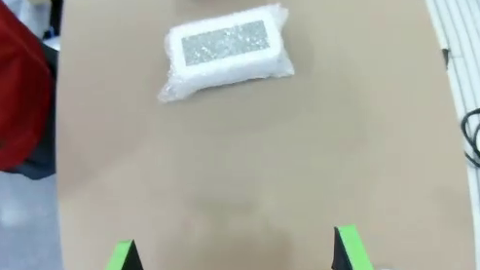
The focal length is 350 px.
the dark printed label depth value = 43 cm
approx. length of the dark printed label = 11 cm
